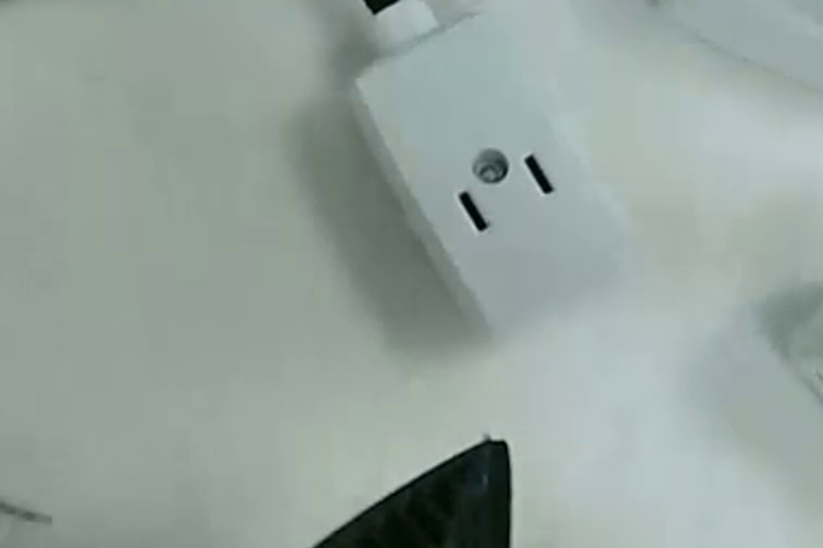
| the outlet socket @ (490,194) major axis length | 5.0 centimetres |
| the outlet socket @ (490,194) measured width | 2.8 centimetres |
